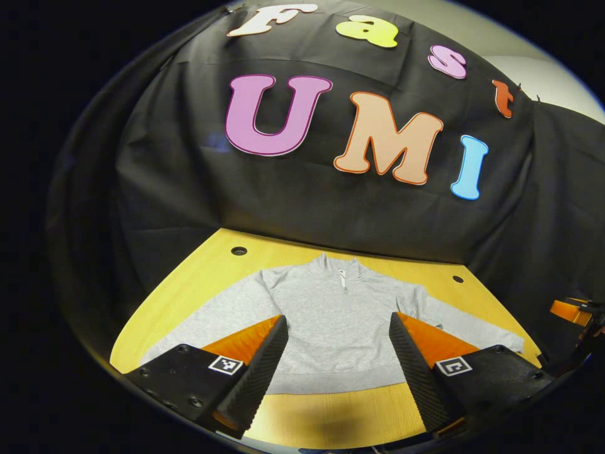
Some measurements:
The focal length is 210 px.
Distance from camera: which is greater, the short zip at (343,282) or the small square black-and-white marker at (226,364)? short zip
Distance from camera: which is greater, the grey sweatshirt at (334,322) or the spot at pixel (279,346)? grey sweatshirt at (334,322)
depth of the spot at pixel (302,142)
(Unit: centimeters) 54.3
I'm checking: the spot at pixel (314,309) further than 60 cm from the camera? nope
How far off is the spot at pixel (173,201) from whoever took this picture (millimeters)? 613
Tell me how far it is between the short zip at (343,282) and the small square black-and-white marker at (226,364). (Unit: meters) 0.503
